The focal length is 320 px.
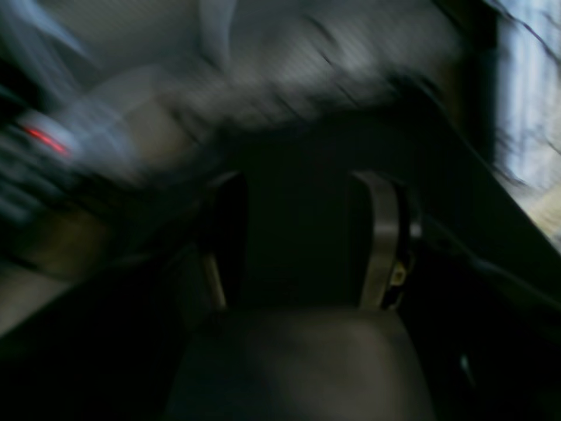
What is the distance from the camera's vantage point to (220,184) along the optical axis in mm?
97

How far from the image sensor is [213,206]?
3.56 inches

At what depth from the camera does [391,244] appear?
80 millimetres

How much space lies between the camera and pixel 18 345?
0.052 metres

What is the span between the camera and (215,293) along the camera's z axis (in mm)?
94

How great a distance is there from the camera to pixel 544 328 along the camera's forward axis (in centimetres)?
5.0

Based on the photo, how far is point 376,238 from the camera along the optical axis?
0.080m
